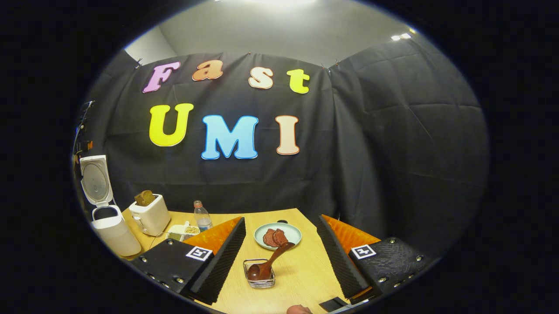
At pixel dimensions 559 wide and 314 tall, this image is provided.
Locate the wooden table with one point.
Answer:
[301,270]

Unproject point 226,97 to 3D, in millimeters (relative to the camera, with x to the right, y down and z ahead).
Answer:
(-363, -479, 830)

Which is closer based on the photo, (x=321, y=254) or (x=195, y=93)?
(x=321, y=254)

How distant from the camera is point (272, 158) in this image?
0.936 m

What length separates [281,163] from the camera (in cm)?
95.4

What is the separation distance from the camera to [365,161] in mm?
788

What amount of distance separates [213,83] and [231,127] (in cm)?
41.1

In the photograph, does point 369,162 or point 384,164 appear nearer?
point 384,164

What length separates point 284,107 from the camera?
3.177 feet

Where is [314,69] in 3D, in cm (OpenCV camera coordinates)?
(33.8, -98.2, 107.3)

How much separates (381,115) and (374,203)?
2.075 ft

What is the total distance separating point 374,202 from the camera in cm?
69.2

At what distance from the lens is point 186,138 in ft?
2.463

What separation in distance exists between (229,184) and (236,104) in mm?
600

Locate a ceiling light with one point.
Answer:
(284,3)

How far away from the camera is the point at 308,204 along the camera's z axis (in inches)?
39.80

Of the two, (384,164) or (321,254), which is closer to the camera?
(321,254)

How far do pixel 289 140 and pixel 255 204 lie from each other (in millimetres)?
548

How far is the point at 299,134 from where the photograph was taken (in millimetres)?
1000
